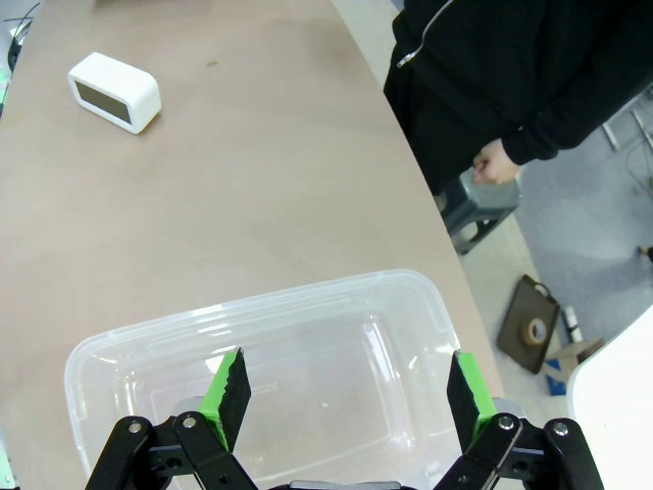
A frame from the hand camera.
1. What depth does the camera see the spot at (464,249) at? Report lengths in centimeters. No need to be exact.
145 centimeters
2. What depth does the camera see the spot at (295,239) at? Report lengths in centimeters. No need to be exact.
42 centimeters
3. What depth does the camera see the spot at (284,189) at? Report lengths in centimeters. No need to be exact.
43 centimeters
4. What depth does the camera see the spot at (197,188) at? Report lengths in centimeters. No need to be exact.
41 centimeters
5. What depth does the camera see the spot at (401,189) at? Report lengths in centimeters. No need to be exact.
47 centimeters
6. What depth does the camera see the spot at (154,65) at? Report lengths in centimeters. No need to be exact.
46 centimeters
